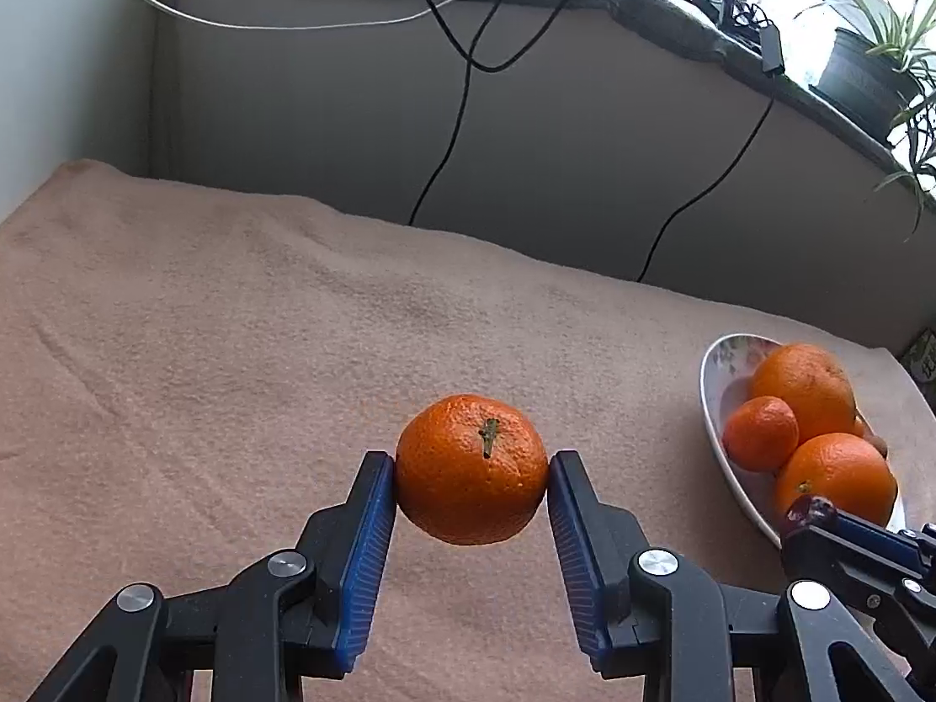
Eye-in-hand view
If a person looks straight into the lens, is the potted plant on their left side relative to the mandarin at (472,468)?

yes

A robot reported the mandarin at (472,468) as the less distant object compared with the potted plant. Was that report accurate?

yes

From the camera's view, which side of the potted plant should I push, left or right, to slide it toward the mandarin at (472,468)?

right

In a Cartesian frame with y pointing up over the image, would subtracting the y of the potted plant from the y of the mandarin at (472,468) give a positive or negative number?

negative

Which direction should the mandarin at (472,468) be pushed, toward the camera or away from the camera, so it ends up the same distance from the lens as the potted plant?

away from the camera

